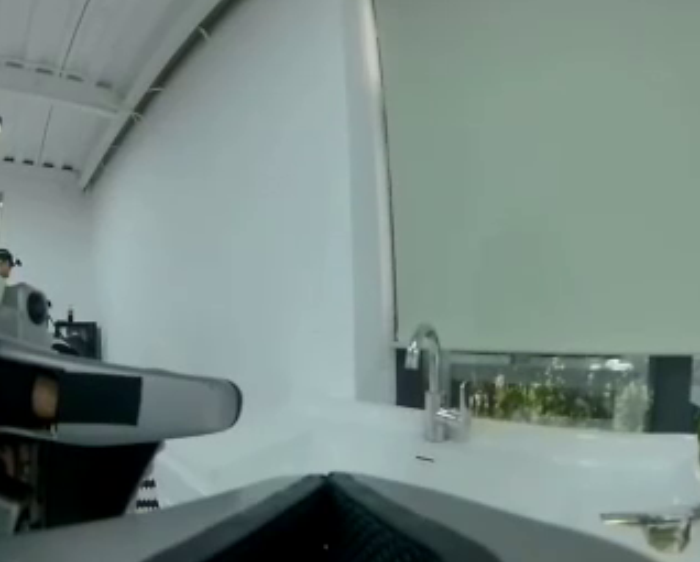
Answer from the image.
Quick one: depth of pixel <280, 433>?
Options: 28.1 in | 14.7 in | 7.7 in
28.1 in
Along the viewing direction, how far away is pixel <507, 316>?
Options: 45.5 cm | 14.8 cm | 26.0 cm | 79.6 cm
79.6 cm
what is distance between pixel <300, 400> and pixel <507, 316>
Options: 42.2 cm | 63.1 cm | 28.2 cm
63.1 cm
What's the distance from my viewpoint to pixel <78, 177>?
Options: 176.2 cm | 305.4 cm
305.4 cm
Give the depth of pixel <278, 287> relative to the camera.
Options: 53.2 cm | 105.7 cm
105.7 cm
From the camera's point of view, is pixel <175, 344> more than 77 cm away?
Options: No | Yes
Yes
